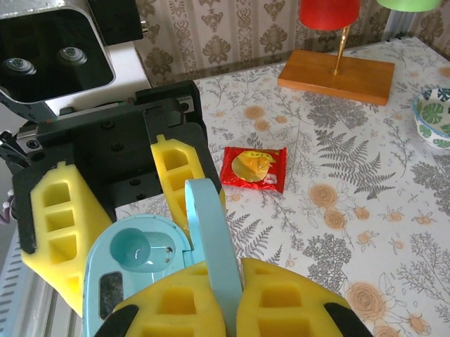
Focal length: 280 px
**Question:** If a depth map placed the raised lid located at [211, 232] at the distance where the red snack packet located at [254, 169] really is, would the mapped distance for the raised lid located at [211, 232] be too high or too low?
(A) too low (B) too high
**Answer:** B

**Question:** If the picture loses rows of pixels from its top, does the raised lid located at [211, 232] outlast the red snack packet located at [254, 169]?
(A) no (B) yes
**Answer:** B

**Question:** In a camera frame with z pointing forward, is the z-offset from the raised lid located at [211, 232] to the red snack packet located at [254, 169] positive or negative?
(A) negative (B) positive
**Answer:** B

